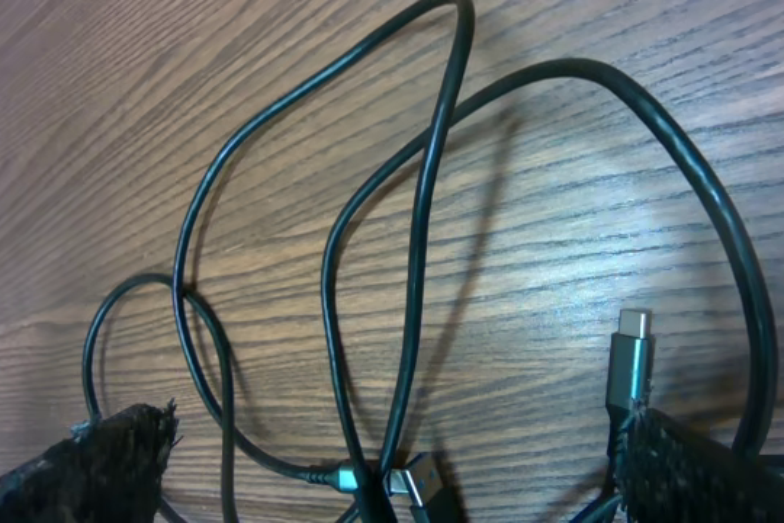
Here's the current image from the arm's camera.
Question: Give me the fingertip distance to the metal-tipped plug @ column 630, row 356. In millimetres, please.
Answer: 77

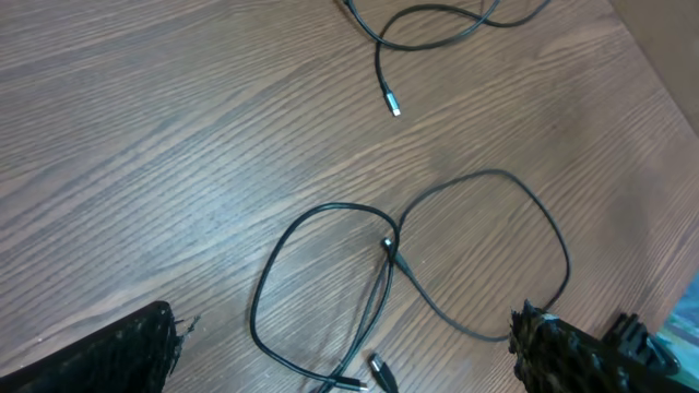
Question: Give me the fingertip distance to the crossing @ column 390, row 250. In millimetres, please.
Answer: 291

